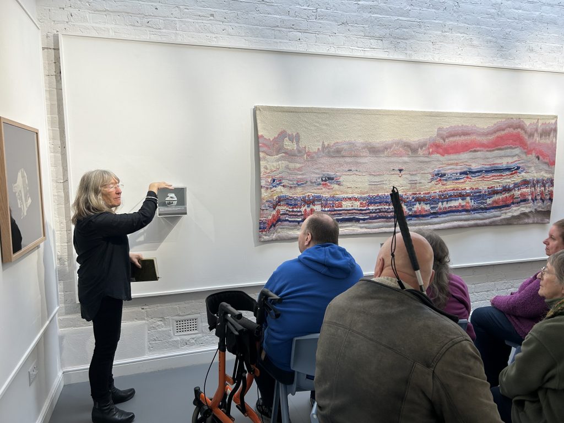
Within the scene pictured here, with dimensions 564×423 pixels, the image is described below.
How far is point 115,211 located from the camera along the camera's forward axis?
2617mm

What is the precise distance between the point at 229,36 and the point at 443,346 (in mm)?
2887

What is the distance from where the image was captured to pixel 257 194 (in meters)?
3.36

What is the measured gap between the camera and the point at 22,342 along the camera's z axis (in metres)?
2.11

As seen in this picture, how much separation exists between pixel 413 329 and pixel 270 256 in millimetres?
2421

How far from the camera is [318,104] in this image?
3.46 m

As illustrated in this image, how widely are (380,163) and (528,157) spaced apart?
1632 mm

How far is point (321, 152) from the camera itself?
11.4ft

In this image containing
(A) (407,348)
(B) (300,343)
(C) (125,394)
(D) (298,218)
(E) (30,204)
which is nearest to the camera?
(A) (407,348)

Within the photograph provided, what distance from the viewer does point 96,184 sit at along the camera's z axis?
239cm

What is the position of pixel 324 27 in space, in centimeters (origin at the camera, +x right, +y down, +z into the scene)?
(35, -155, 343)

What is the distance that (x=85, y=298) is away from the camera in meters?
2.40

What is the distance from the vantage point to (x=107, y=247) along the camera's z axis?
2.42 m

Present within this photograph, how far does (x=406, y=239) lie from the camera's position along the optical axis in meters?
1.17

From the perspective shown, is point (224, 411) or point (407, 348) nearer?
point (407, 348)

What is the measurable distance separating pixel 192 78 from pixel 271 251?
4.99ft

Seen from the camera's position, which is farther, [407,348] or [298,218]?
[298,218]

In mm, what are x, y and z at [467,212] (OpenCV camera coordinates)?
(1792, 8, 3939)

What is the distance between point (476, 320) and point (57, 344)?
9.41ft

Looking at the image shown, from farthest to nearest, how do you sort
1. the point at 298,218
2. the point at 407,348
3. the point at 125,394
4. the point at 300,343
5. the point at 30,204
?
the point at 298,218 → the point at 125,394 → the point at 30,204 → the point at 300,343 → the point at 407,348

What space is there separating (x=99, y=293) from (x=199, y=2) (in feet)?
7.33

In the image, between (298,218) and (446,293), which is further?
(298,218)

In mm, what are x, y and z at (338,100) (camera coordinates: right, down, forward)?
(485, -954, 3514)
